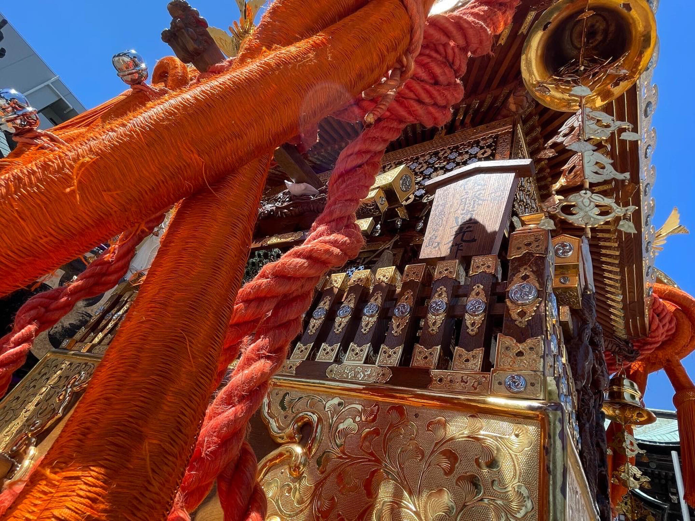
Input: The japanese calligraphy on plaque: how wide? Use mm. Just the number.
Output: 118
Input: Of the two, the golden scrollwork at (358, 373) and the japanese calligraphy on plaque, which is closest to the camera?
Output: golden scrollwork
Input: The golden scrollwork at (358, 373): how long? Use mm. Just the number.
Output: 71
